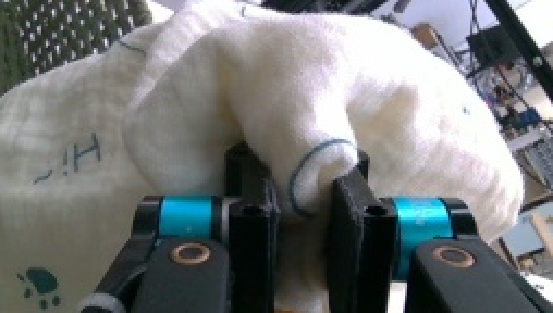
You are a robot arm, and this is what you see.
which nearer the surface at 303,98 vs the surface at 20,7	surface at 303,98
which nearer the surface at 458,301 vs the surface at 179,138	surface at 458,301
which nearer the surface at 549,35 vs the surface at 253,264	surface at 253,264
